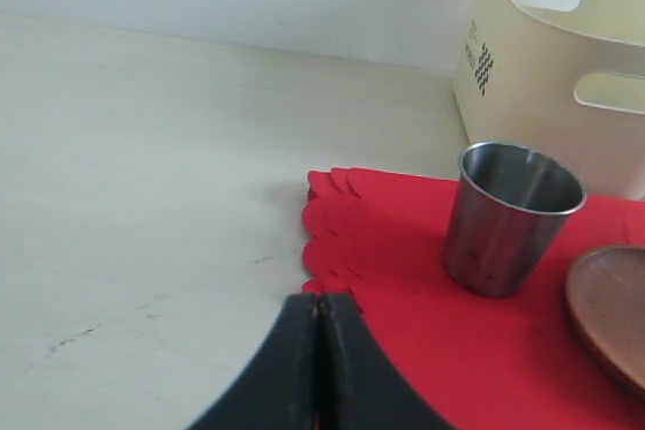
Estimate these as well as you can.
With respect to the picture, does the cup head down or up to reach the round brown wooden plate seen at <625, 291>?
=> Down
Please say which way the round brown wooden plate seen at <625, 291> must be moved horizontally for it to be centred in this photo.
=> Left
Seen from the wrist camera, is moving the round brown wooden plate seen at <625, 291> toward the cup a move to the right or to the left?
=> Left
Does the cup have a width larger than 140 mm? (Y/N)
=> N
